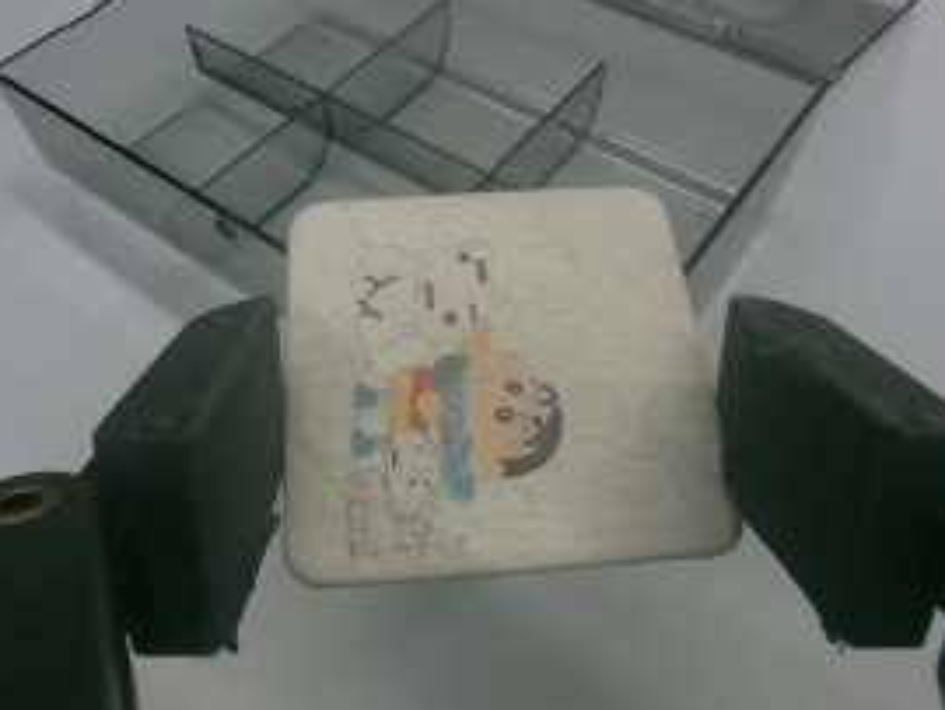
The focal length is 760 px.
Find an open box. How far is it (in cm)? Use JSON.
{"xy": [407, 82], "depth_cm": 25.1}
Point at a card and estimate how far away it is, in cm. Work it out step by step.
Location: (582, 271)
Opposite edges: (285, 397), (704, 369)
Span in pixels = √((704 − 285)² + (397 − 369)²) = 420 px
Physical span ≈ 5.1 cm
Distance = focal length × physical span / span in pixels = 760 × 5.1 / 420 = 9.2 cm
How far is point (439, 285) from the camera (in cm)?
9.7
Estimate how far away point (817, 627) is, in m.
0.159
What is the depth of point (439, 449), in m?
0.089
